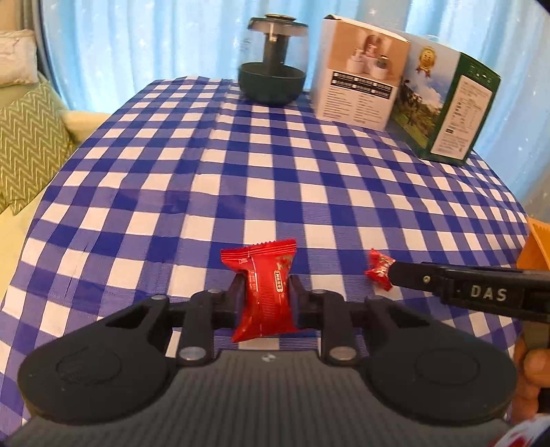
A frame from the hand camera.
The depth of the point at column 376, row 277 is 19.7 cm.
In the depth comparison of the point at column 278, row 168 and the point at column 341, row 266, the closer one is the point at column 341, row 266.
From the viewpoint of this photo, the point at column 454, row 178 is 35.2 cm away.
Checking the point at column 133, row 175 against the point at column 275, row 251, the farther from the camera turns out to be the point at column 133, row 175.
